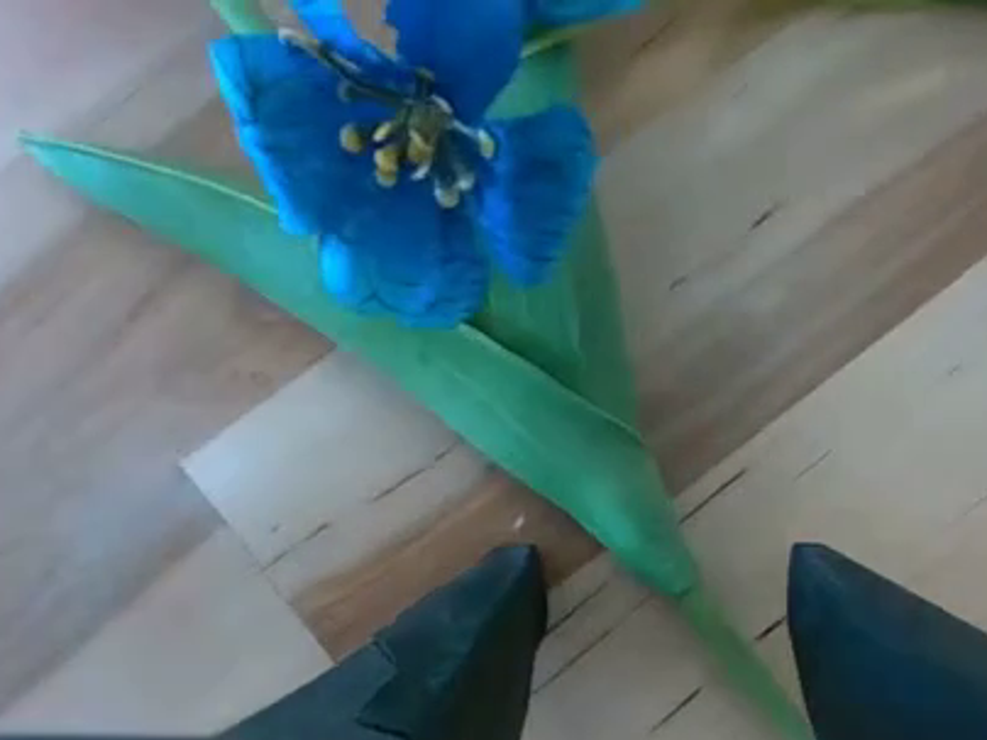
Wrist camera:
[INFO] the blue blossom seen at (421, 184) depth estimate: 0.073 m
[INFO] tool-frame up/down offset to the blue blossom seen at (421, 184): Up 0.053 m
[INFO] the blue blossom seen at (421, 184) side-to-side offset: Left 0.026 m
